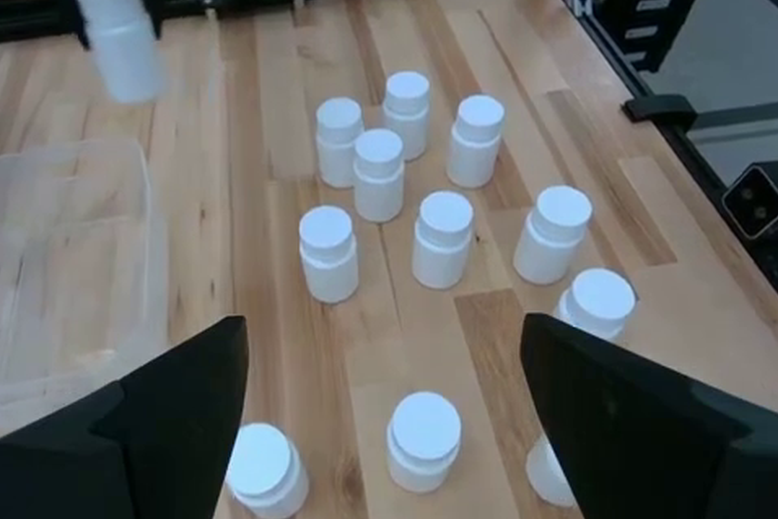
(1) Are my fingertips within 10 in of the bin seen at (x=30, y=275)?
Solution: no
